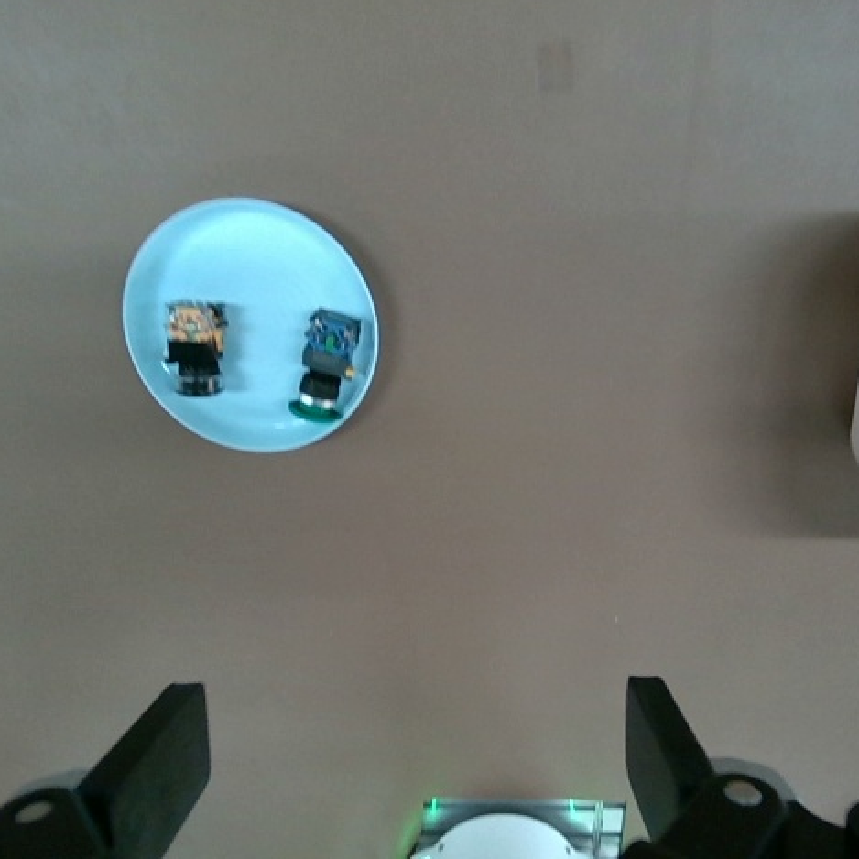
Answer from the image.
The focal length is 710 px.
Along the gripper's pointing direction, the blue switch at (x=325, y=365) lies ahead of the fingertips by 34.8 cm.
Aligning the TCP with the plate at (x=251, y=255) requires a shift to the left.
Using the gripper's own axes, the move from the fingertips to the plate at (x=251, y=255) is 14.5 cm left, 15.5 cm up and 35.8 cm forward.
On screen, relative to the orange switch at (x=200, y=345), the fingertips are lower.
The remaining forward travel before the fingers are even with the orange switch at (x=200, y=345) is 34.8 cm.
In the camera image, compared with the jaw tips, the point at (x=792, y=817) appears lower.
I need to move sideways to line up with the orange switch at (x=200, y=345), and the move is 18.0 cm left.
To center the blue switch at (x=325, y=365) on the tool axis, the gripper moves 9.1 cm left and 7.6 cm up.
